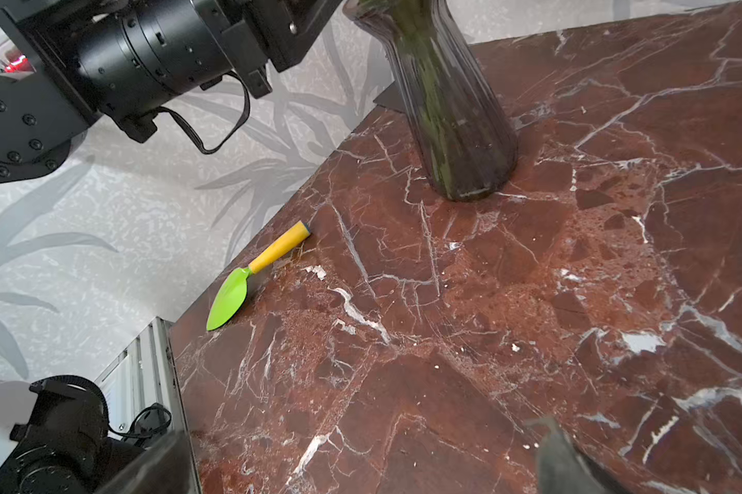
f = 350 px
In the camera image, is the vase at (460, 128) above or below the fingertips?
Above

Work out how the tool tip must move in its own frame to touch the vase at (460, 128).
Right by 0.093 meters, up by 0.032 meters and forward by 0.289 meters

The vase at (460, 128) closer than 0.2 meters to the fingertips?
No

